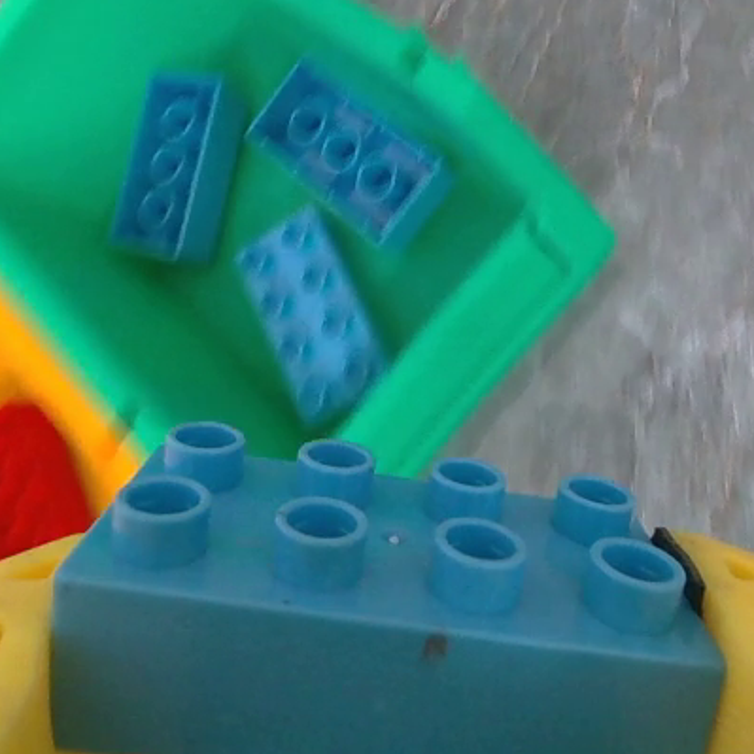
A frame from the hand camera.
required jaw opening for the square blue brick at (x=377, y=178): 1.2 inches
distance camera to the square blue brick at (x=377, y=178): 9.2 inches
